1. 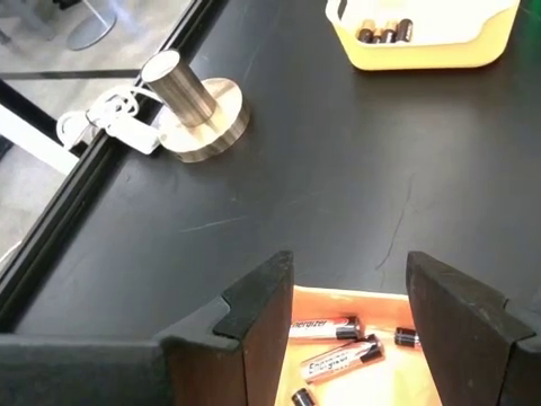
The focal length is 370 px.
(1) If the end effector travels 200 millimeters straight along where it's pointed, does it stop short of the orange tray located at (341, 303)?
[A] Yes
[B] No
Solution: [B]
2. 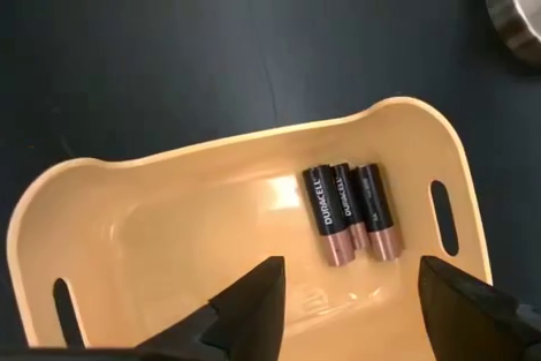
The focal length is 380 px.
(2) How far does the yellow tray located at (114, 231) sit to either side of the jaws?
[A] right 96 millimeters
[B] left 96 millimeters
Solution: [B]
